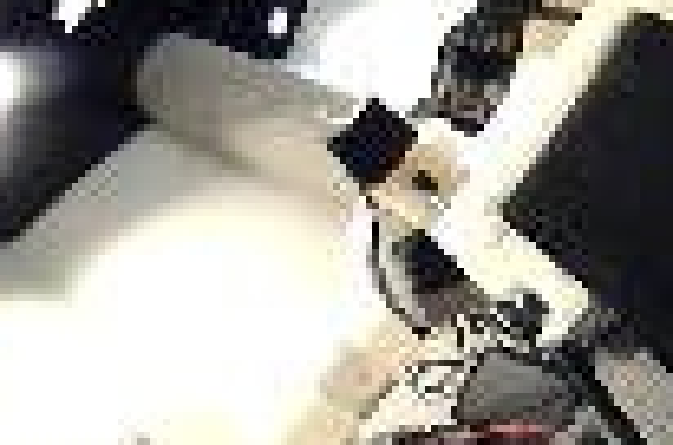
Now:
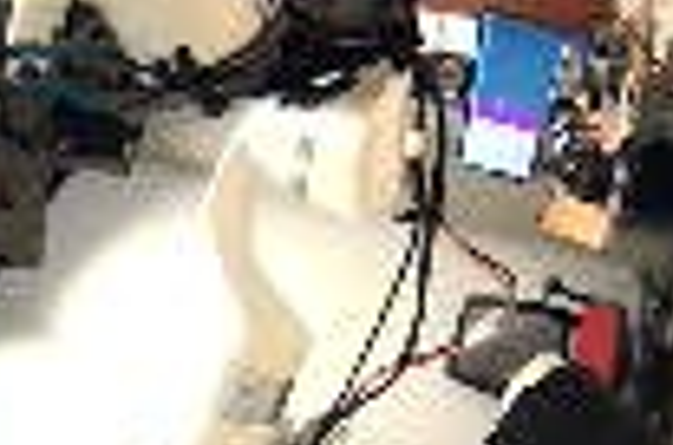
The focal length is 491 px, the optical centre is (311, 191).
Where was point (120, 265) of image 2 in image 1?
[150, 243]
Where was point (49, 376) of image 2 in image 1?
[60, 337]
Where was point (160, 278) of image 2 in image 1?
[186, 263]
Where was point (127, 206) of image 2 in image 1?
[166, 187]
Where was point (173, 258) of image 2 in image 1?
[203, 246]
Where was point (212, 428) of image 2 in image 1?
[285, 423]
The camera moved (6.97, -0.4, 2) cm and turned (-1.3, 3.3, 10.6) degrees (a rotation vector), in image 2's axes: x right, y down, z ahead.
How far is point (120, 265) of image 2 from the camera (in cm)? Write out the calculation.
Same point in image 1: (150, 243)
Lens distortion: too large to triangulate
Depth by eye ≈ 268.0 cm
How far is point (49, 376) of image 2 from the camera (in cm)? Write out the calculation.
Same point in image 1: (60, 337)
Lens distortion: too large to triangulate
Depth by eye ≈ 210.3 cm
